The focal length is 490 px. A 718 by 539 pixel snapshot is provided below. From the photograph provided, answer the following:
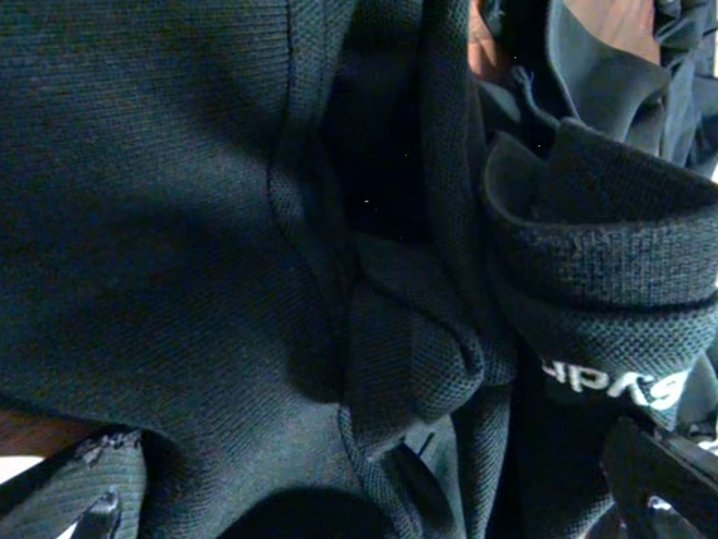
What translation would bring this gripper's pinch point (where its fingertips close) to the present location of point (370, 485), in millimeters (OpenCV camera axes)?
(0, 24, 34)

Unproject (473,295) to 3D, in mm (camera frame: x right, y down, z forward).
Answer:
(25, 6, 104)

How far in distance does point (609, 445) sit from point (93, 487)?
0.093 metres

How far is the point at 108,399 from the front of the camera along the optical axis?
0.288 feet

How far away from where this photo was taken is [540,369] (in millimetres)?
103

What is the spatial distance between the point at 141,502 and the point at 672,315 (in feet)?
0.338

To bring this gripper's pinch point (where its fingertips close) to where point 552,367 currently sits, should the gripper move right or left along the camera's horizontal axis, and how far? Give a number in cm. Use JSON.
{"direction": "right", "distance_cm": 3.5}

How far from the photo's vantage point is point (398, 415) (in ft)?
0.352

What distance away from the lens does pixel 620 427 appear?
8.9cm

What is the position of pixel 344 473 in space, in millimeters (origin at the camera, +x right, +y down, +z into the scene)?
(-4, 53, 127)

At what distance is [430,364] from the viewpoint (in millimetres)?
105

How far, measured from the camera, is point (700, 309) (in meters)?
0.080

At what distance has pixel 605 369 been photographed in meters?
0.086

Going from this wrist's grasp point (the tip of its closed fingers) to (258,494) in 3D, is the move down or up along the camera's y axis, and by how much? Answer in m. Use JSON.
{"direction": "down", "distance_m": 0.019}

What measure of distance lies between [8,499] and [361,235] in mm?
86

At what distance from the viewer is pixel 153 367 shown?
92mm

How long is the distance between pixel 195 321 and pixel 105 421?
23mm

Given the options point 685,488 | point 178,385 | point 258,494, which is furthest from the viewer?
point 258,494

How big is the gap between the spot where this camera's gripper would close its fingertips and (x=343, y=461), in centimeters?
3.5

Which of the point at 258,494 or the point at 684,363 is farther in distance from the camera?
the point at 258,494

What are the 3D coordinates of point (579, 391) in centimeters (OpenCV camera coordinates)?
(4.3, 2.4, 9.4)

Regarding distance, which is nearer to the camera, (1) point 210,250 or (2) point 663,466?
(2) point 663,466

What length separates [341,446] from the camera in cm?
12.4

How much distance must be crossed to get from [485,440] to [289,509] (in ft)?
0.169

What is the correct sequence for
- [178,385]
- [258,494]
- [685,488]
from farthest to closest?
[258,494] > [178,385] > [685,488]

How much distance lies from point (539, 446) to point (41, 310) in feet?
0.341

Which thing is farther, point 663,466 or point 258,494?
point 258,494
